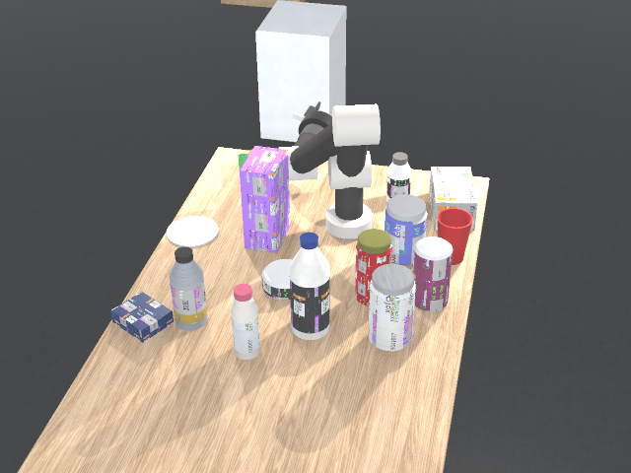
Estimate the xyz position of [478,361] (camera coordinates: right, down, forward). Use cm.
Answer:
(44.6, 34.1, 258.3)

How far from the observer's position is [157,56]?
163.54 inches

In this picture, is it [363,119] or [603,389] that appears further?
[603,389]

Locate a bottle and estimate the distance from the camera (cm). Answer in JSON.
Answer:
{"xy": [398, 175], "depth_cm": 189.0}

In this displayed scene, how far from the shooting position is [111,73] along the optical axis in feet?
13.206

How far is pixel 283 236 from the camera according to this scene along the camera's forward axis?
1.838 metres

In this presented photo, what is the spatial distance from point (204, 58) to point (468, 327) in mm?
1999

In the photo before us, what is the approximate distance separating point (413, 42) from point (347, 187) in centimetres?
260.4

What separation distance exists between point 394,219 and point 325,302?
9.39 inches

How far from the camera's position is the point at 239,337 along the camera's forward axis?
1544 millimetres

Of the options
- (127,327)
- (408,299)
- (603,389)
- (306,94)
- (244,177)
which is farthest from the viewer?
(306,94)

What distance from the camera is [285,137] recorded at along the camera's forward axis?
3538mm

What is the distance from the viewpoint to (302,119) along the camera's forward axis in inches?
80.85

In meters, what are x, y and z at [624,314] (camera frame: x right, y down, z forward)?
(0.893, 0.227, 2.733)

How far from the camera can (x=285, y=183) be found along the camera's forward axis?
1.793 meters

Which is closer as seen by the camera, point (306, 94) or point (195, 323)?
point (195, 323)

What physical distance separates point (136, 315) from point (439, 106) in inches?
93.37

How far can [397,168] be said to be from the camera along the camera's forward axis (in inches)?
74.35
